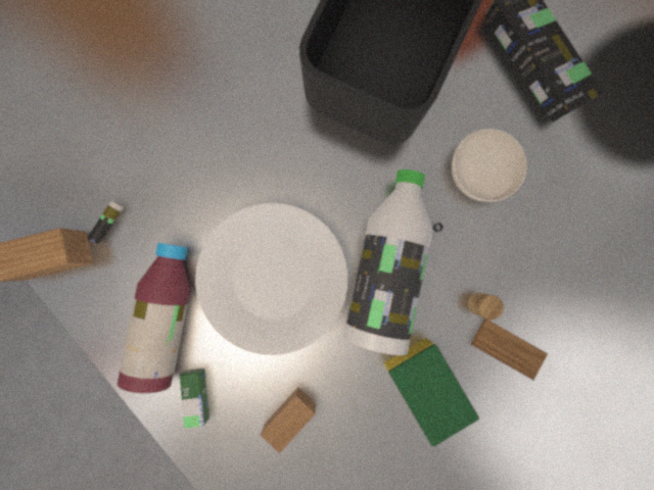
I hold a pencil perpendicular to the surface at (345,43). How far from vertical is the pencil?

Approximately 0°.

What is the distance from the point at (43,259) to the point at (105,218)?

Approximately 70 mm.

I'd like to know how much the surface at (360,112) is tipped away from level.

Approximately 90°.

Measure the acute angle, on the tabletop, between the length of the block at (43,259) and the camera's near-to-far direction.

Approximately 77°.

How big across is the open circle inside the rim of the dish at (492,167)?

Approximately 79 mm.

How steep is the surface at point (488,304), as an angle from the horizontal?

Approximately 0°.

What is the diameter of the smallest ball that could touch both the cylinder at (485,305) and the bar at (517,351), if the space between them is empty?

Approximately 4 mm.

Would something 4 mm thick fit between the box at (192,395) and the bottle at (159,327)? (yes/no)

Yes.

